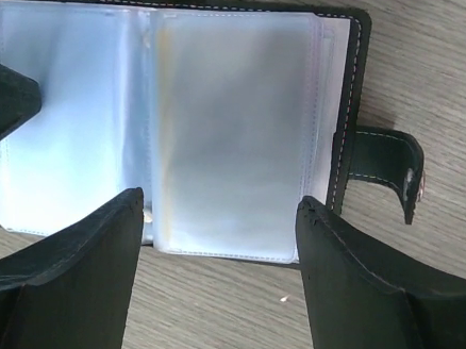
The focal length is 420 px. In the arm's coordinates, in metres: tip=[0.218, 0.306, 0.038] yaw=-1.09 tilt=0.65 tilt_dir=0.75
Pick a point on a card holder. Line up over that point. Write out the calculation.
Card holder: pixel (207, 106)
Going straight down, the gripper lands at: (224, 192)
Offset right in the image ~ -0.006 m
Offset up in the image ~ 0.034 m
Image right, in the arm's axes = (cos(yaw), sin(yaw)) = (cos(-1.09), sin(-1.09)) = (0.462, -0.887)
Image up, in the arm's axes = (-sin(yaw), cos(yaw)) = (0.887, 0.462)
Move = offset right * image right + offset up * image up = -0.006 * (0.462, -0.887) + 0.034 * (0.887, 0.462) = (0.027, 0.021) m
New position = tip + move = (0.218, 0.306) + (0.027, 0.021) = (0.245, 0.327) m
Distance to move = sqrt(0.027**2 + 0.021**2) = 0.034 m
Lined up before moving (within 0.02 m)? 0.034 >= 0.02, so no
